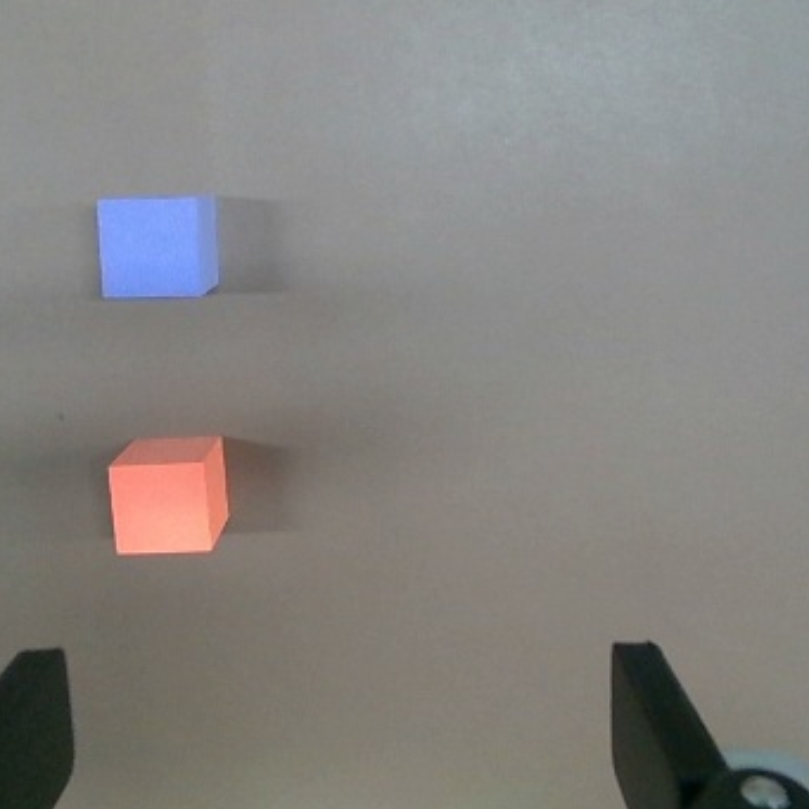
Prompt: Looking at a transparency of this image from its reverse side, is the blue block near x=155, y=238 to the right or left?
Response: right

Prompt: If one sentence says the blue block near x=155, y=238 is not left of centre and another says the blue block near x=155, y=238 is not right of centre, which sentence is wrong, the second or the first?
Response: the first

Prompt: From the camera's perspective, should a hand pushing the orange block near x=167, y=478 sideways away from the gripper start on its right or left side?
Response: right

